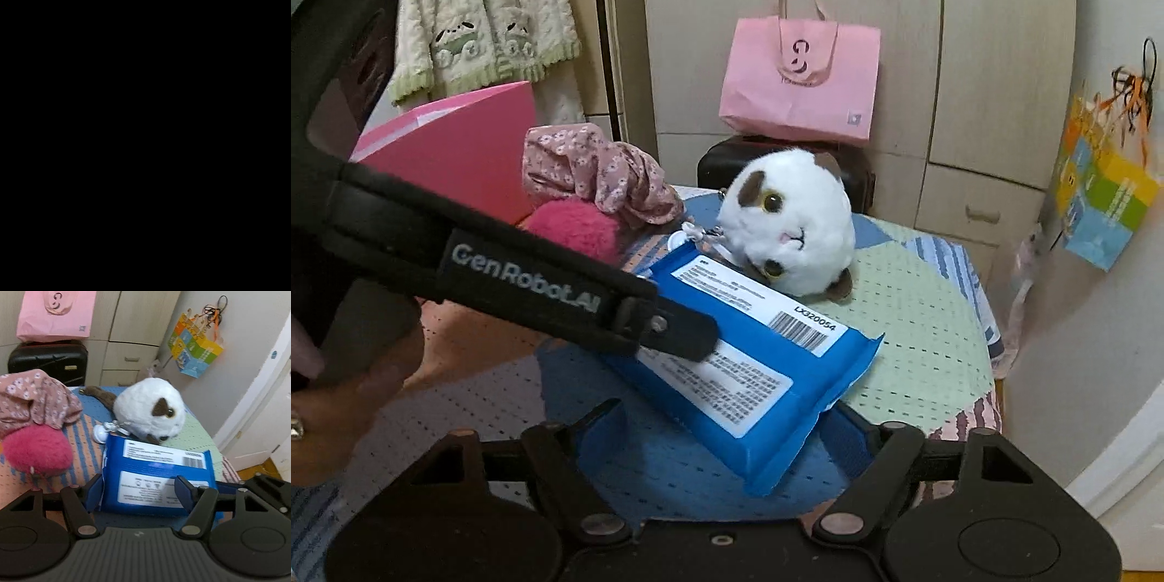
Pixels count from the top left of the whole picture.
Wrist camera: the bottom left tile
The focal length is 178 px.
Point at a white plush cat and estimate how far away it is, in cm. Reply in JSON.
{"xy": [149, 407], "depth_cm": 17.1}
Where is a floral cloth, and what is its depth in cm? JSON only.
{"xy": [31, 397], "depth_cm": 11.4}
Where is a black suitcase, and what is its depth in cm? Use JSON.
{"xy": [48, 360], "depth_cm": 58.4}
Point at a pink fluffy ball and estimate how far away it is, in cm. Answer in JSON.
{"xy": [38, 450], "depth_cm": 12.9}
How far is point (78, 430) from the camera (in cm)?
19.9
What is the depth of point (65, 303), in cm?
52.1
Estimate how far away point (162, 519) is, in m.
0.156
